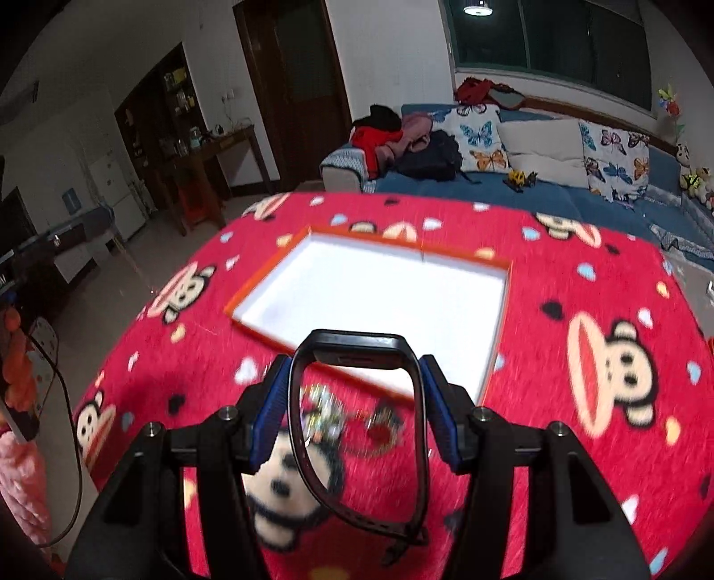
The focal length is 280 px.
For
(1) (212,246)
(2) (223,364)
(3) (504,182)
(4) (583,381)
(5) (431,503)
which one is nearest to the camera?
(5) (431,503)

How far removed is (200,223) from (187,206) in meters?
0.25

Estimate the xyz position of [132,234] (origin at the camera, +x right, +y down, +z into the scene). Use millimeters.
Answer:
(-3467, -871, 3069)

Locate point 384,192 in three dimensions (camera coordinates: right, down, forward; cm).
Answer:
(13.0, -47.7, 126.5)

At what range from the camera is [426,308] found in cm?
29.5

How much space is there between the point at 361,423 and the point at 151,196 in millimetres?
4904

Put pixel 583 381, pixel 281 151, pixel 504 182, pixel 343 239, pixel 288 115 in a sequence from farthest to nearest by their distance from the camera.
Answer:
1. pixel 281 151
2. pixel 288 115
3. pixel 504 182
4. pixel 343 239
5. pixel 583 381

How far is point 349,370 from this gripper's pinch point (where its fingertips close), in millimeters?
133

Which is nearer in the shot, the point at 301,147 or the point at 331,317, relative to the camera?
the point at 331,317

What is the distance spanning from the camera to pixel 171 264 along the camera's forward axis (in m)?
2.01

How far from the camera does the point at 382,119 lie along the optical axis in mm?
1326

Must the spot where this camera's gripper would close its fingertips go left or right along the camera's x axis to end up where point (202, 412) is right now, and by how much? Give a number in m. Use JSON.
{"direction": "left", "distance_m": 0.170}

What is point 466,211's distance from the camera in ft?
1.42

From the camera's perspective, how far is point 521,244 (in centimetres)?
34.6

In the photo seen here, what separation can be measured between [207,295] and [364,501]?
369mm

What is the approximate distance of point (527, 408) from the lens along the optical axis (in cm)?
19.5

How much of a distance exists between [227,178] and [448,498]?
3.34 meters

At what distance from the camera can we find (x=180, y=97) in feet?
6.96

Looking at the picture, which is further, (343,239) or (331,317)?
(343,239)

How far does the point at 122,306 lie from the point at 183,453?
267.2cm

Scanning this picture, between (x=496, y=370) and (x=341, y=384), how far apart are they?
0.493 feet

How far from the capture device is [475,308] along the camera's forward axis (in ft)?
0.92

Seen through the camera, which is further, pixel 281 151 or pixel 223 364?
pixel 281 151

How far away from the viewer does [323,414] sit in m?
0.21

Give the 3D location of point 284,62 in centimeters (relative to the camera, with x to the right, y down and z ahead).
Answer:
(-65.2, -200.8, 171.6)

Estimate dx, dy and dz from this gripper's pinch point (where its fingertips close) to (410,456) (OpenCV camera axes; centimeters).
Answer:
(4.1, 9.8, 6.1)

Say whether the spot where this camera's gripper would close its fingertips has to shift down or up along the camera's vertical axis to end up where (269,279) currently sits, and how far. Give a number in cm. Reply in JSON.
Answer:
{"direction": "up", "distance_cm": 5.2}
